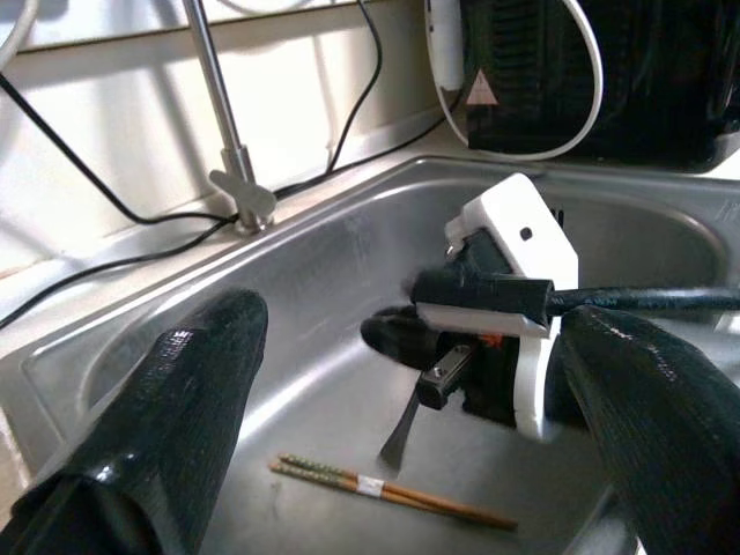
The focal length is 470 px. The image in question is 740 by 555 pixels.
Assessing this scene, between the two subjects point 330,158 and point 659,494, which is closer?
point 659,494

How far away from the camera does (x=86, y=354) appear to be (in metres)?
0.355

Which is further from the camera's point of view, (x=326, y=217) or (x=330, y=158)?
(x=330, y=158)

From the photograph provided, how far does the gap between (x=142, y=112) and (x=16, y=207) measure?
0.467ft

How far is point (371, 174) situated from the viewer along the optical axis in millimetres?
627

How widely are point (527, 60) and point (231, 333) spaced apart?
0.550 meters

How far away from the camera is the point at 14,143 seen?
1.277 feet

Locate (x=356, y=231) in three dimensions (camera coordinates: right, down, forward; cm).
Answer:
(-2.2, -5.8, 55.8)

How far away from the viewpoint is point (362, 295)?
586 mm

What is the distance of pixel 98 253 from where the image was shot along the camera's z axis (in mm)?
454

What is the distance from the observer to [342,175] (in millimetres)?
636

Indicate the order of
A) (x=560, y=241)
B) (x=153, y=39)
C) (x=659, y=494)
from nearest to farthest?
1. (x=659, y=494)
2. (x=560, y=241)
3. (x=153, y=39)

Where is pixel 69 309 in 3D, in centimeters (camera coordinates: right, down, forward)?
(-27.5, 2.6, 41.6)

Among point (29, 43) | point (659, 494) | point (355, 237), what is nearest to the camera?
point (659, 494)

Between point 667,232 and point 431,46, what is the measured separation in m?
0.383

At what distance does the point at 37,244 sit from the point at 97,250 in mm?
49

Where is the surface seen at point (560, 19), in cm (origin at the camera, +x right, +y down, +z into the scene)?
(19.2, -27.1, 47.6)

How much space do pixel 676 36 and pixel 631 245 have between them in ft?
0.661

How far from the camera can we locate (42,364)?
347mm

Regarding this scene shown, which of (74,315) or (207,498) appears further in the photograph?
(74,315)

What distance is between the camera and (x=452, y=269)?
163 millimetres

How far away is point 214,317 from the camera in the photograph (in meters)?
0.083

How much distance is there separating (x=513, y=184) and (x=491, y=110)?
1.437 feet
